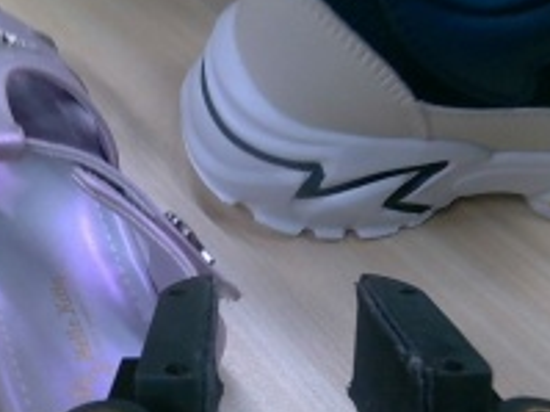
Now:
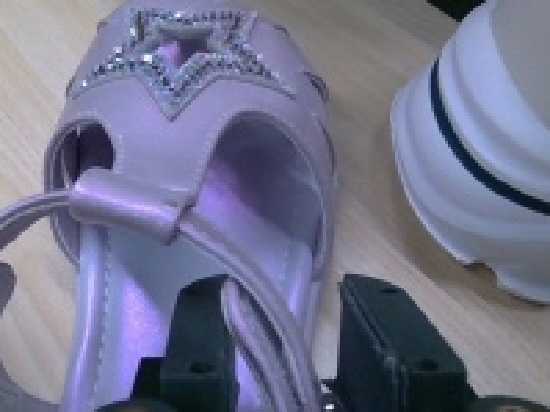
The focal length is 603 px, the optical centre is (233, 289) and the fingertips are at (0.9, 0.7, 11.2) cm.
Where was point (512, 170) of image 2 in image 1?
[250, 133]
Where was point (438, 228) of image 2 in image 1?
[208, 177]
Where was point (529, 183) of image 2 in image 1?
[261, 143]
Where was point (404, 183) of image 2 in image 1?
[186, 145]
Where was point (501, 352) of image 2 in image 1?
[257, 273]
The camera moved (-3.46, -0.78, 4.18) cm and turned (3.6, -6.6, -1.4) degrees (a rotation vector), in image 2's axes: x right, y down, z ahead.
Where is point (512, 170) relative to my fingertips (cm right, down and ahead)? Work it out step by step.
Same point in image 1: (250, 133)
Lens distortion: small
Corrected for the turn = (250, 133) rotated by (-3.6, 6.6, 1.4) degrees = (323, 173)
Parallax in x = 323 - 512 = -189 px
Pixels from centre = 323 - 233 = 90 px
Depth = (focal length · move right - pixels from centre · move ahead) / parallax = (603 · (-3.46) - 90 · 4.18) / (-189) = (-2086.38 - 376.2) / (-189) = -2462.58 / (-189) = 13.0 cm
Right of the camera = (x - centre x) · depth / focal length = (512 - 233) · 13.0 / 603 = 6.0 cm
Down from the camera = (y - centre y) · depth / focal length = (170 - 289) · 13.0 / 603 = -2.6 cm
Offset = (right, down, depth) - fingertips = (6.0, -2.6, 13.0) - (0.9, 0.7, 11.2) = (5.1, -3.3, 1.8) cm
Between the fingers? no
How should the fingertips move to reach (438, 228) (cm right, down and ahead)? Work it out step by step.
Same point in image 1: (208, 177)
Lens distortion: small
Corrected for the turn = (208, 177) rotated by (-3.6, 6.6, 1.4) degrees = (280, 216)
Parallax in x = 280 - 438 = -158 px
Pixels from centre = 280 - 233 = 47 px
Depth = (focal length · move right - pixels from centre · move ahead) / parallax = (603 · (-3.46) - 47 · 4.18) / (-158) = (-2086.38 - 196.46) / (-158) = -2282.84 / (-158) = 14.4 cm
Right of the camera = (x - centre x) · depth / focal length = (438 - 233) · 14.4 / 603 = 4.9 cm
Down from the camera = (y - centre y) · depth / focal length = (228 - 289) · 14.4 / 603 = -1.5 cm
Offset = (right, down, depth) - fingertips = (4.9, -1.5, 14.4) - (0.9, 0.7, 11.2) = (4.0, -2.2, 3.2) cm
Between the fingers? no
